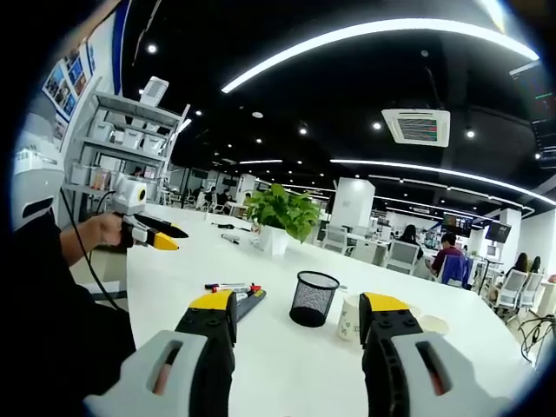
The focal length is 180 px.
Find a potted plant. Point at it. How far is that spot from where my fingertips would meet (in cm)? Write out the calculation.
Where the fingertips would meet: pixel (306, 285), depth ≈ 12.8 cm
Potted plant: pixel (281, 212), depth ≈ 79.8 cm
Ahead = object depth - fingertip depth = 79.8 - 12.8 = 67.0 cm
Right of the fingertips ≈ -5.7 cm
Down from the fingertips ≈ -4.8 cm
Total distance = √(ahead² + right² + down²) = √(67.0² + (-5.7)² + (-4.8)²) = 67.4 cm
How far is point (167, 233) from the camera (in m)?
0.332
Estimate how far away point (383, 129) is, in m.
2.793
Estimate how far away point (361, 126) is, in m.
2.955
